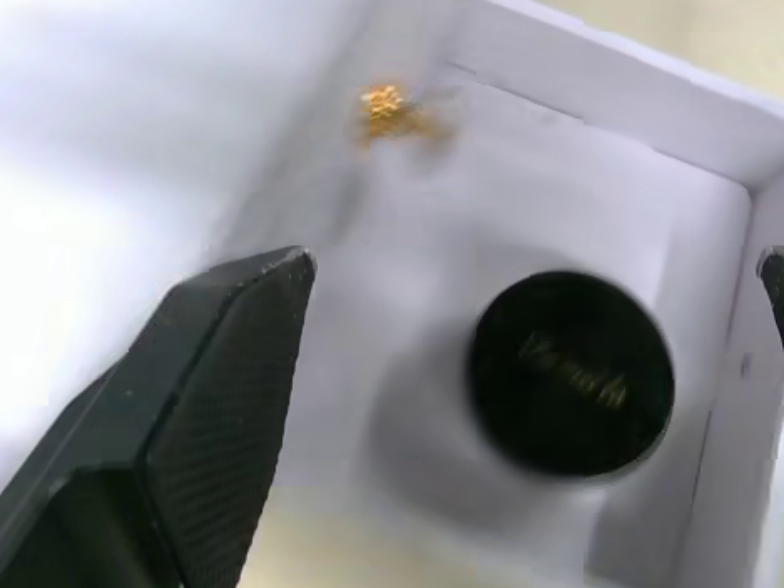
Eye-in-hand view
the round black compact at pixel column 570, row 373 distance from lens (cm): 15.0
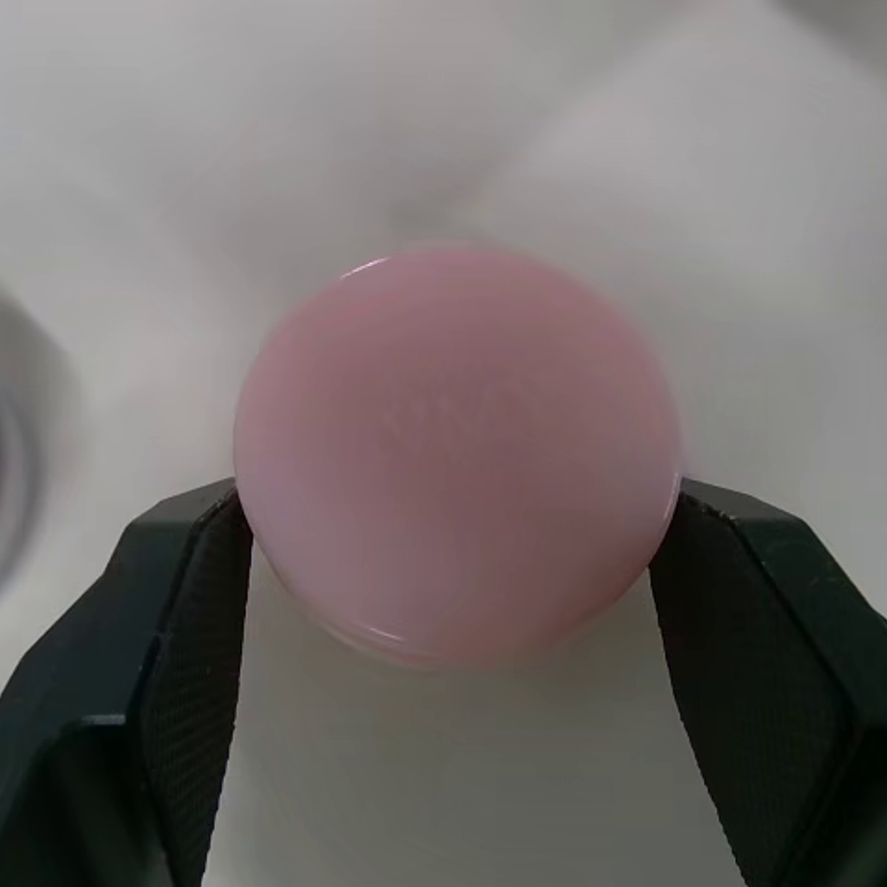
the pink makeup sponge at pixel column 457, row 442 distance from lens (cm): 8.3
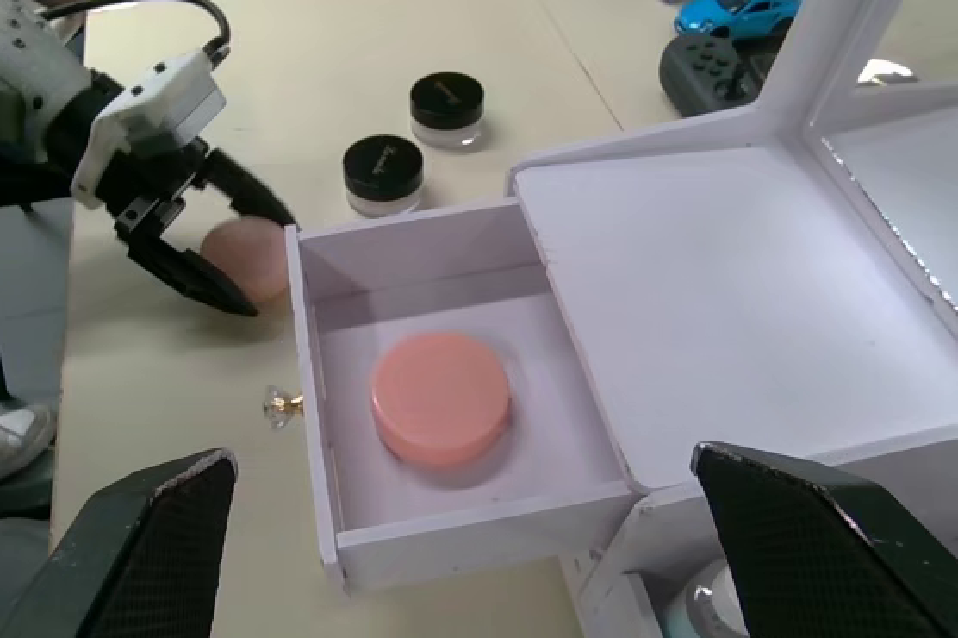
the pink makeup sponge at pixel column 438, row 385 distance from lens (cm): 26.4
